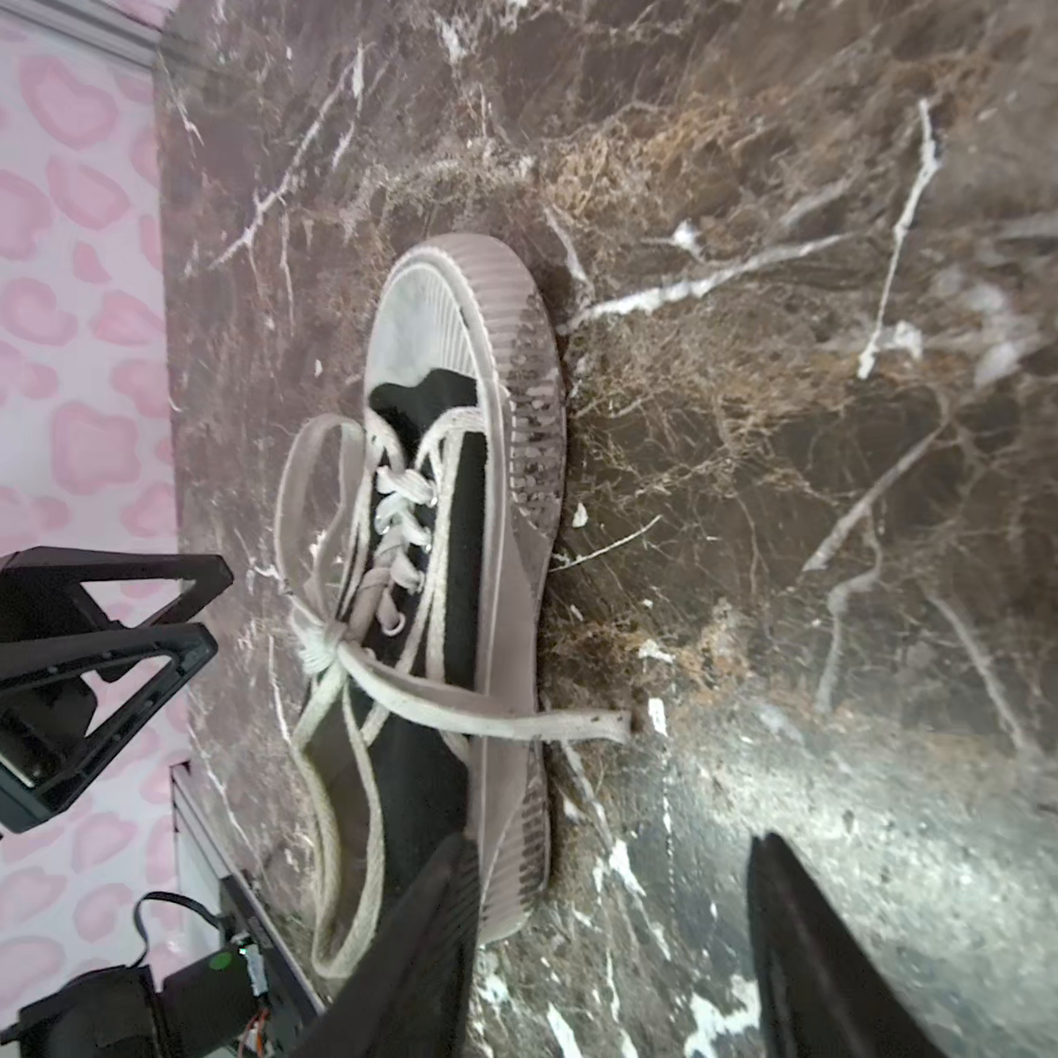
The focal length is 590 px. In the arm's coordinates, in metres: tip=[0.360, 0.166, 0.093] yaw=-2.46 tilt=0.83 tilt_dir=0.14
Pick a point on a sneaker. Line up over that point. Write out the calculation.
Sneaker: at (422, 725)
Going straight down, the gripper lands at: (822, 719)
Gap right in the image ≈ -0.104 m
Gap up in the image ≈ -0.012 m
Image right, in the arm's axes = (cos(yaw), sin(yaw)) = (cos(-2.46), sin(-2.46)) = (-0.777, -0.630)
Image up, in the arm's axes = (-sin(yaw), cos(yaw)) = (0.630, -0.777)
Move = gap right × image right + gap up × image up = -0.104 × (-0.777, -0.630) + (-0.012) × (0.630, -0.777) = (0.073, 0.075) m
New position = tip + move = (0.360, 0.166) + (0.073, 0.075) = (0.433, 0.241) m
Distance to move = √(0.073² + 0.075²) = 0.105 m
Lined up before moving (within 0.02 m)? 0.105 ≥ 0.02, so no
